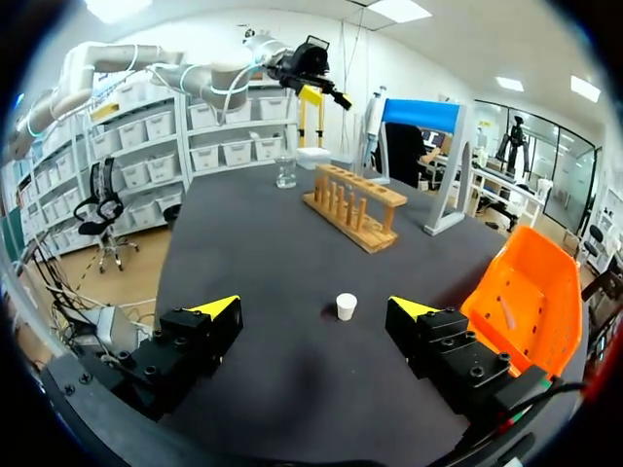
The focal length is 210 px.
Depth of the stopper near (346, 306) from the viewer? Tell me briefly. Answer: 19.6 centimetres, roughly.
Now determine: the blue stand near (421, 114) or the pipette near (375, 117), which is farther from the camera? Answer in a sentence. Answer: The pipette is further.
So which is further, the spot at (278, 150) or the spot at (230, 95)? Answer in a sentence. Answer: I'd go with the spot at (278, 150).
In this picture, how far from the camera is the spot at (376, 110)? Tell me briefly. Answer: Roughly 44.2 centimetres.
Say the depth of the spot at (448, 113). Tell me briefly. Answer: About 30.1 centimetres from the camera.
